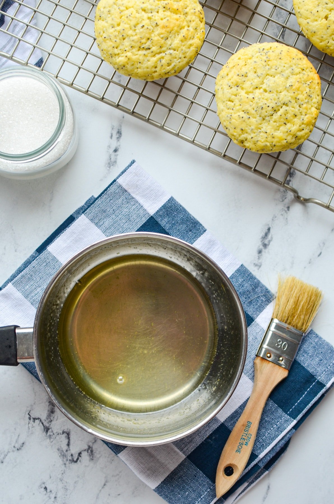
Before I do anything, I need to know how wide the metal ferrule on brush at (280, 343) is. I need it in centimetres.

3.1 cm

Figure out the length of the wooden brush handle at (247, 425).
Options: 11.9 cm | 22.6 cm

11.9 cm

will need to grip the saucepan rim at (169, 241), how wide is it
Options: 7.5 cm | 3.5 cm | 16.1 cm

16.1 cm

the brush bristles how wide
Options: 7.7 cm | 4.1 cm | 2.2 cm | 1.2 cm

4.1 cm

